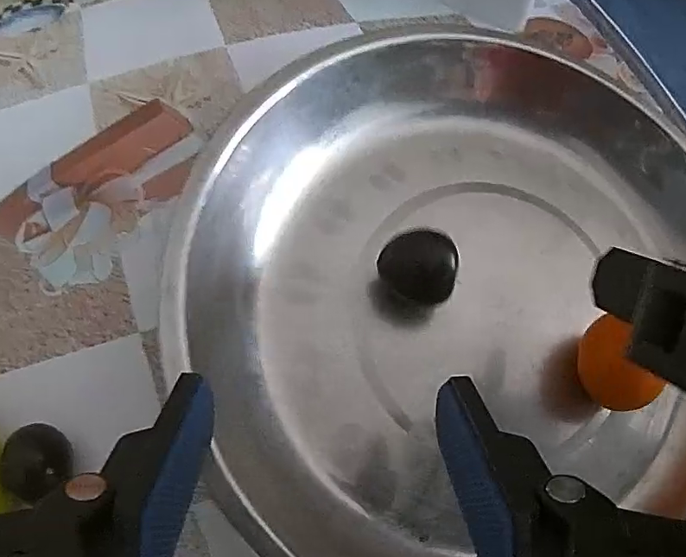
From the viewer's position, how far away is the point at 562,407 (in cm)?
18.2

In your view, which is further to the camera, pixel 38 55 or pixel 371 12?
pixel 371 12

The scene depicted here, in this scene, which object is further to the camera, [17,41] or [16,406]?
[17,41]

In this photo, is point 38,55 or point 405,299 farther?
point 38,55

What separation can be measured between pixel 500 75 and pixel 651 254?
0.105 m

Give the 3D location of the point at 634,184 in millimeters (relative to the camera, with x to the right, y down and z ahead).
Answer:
(136, -42, 217)

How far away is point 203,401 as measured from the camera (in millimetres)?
112

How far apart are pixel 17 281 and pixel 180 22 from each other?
0.149m

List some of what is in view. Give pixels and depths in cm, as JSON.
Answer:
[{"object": "dark round fruit", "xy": [417, 266], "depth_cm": 17.6}, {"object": "big steel bowl", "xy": [275, 191], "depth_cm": 19.1}]

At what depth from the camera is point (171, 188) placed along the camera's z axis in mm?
198

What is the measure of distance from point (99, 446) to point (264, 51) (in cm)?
18.4

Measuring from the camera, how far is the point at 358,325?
7.33 inches

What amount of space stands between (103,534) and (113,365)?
0.358 ft

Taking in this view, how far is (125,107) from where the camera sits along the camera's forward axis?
20.9 cm

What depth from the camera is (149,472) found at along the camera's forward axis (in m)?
0.082

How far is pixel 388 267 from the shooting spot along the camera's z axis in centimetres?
18.2

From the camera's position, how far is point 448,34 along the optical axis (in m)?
0.205

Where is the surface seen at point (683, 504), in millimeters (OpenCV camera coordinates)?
(127, 86, 155)
